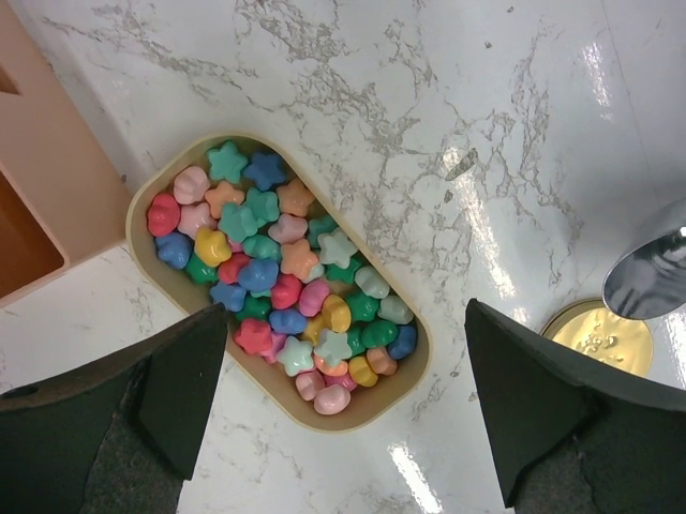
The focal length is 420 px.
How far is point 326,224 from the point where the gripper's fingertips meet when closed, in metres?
0.109

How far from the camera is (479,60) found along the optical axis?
252 mm

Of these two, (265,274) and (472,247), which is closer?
(265,274)

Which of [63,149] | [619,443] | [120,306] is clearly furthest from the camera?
[120,306]

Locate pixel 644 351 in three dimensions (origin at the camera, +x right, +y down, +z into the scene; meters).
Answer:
(0.212, 0.067, 0.298)

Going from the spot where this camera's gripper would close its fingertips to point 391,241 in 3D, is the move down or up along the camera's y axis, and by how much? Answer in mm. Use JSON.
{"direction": "up", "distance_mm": 30}

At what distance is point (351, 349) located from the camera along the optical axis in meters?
0.263

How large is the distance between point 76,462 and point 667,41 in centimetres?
34.7

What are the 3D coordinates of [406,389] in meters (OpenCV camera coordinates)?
(0.036, 0.081, 0.262)

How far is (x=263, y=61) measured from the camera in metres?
0.244

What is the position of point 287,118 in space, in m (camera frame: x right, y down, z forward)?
(-0.037, -0.085, 0.253)

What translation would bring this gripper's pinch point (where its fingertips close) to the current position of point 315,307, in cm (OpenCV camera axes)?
(-1.9, 1.2, 11.2)

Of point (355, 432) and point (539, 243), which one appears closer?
point (539, 243)

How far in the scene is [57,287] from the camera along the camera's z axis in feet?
0.885

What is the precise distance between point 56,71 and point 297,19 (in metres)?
0.141

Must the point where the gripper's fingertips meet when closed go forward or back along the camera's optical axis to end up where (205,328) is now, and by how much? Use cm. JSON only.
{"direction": "back", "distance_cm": 2.3}

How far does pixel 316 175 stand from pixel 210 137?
6.7 cm

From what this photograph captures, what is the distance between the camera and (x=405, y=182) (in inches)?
10.53

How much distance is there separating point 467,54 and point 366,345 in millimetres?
190

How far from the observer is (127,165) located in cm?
25.3

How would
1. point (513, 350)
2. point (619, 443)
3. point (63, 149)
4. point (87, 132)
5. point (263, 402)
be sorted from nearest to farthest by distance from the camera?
point (619, 443), point (513, 350), point (63, 149), point (87, 132), point (263, 402)

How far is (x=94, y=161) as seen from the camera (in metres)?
0.235

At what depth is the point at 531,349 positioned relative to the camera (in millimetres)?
98

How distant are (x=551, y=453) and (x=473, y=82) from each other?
0.744 ft

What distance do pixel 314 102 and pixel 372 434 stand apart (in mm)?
237

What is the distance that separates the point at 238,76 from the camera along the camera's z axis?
245 millimetres

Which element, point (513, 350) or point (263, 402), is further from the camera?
point (263, 402)
